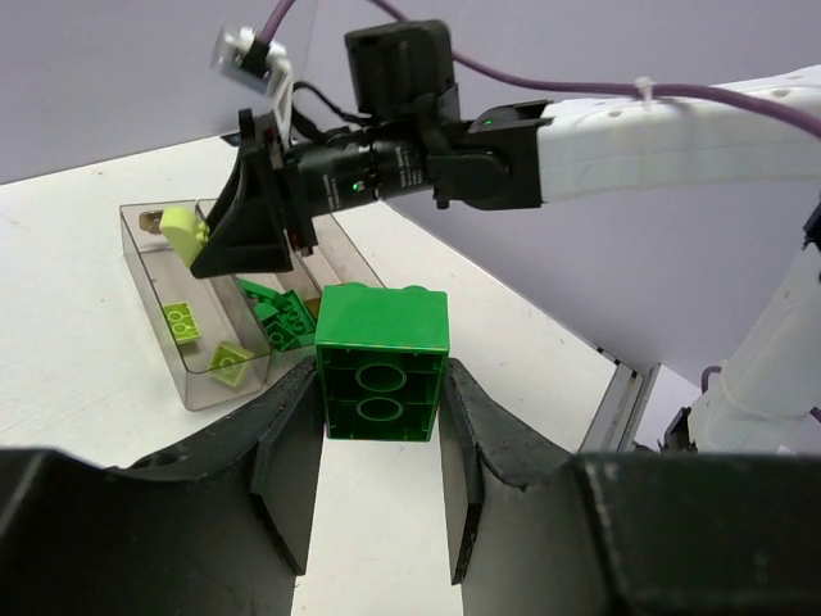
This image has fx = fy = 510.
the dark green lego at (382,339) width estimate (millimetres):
31
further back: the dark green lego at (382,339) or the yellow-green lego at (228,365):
yellow-green lego
